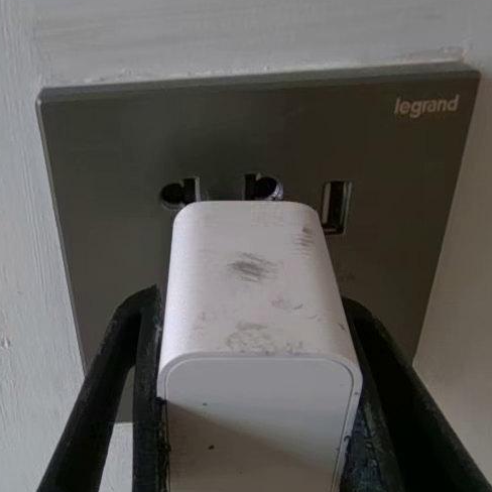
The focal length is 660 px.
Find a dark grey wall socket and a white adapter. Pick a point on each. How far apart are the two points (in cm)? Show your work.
Dark grey wall socket: pixel (105, 171), depth ≈ 13.1 cm
White adapter: pixel (257, 372), depth ≈ 9.5 cm
Gap in the image plane ≈ 4.7 cm
Depth gap = 13.1 − 9.5 = 3.6 cm
Straight-line distance = √(gap in the image plane² + depth gap²) = √(4.7² + 3.6²) = 5.9 cm
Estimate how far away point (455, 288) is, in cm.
16.6
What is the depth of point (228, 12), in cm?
12.2
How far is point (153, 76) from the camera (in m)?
0.13
